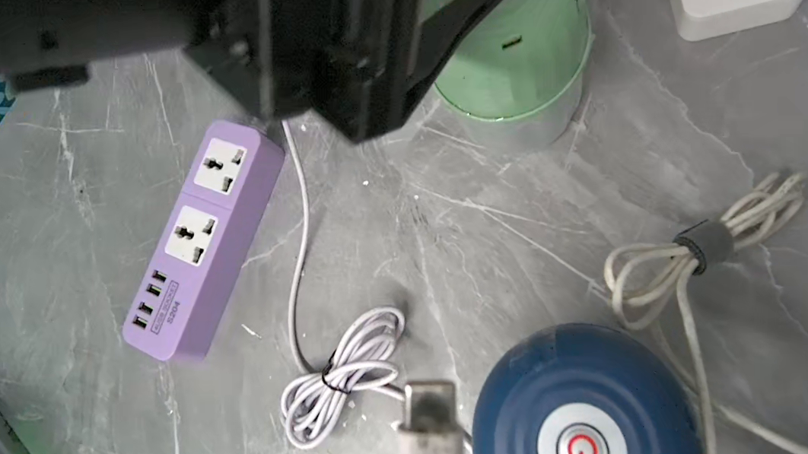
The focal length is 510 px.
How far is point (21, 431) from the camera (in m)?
0.396
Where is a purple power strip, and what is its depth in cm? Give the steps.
Pixel: (183, 295)
Edge pixels: (165, 226), (244, 260)
Size in pixels = √((244 − 165)² + (260 − 226)²) = 86 px
True size ≈ 5.9 cm
Depth = focal length × true size / size in pixels = 510 × 5.9 / 86 = 35.0 cm
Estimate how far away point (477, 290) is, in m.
0.317
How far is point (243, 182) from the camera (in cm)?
35.4
